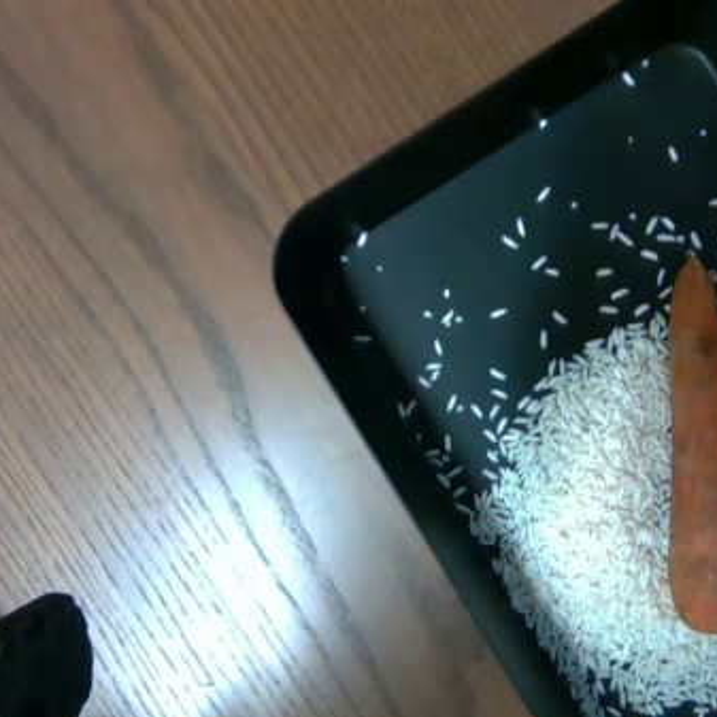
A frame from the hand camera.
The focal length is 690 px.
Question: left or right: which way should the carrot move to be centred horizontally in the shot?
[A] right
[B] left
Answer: [B] left

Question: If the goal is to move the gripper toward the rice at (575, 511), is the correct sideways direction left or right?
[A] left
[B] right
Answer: [B] right

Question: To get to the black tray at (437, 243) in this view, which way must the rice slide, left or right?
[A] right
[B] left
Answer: [B] left

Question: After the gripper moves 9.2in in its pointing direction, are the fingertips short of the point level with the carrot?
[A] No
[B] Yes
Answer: [A] No

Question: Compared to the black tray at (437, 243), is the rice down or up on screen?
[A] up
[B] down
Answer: [B] down

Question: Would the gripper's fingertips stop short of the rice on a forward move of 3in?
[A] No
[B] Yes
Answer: [B] Yes

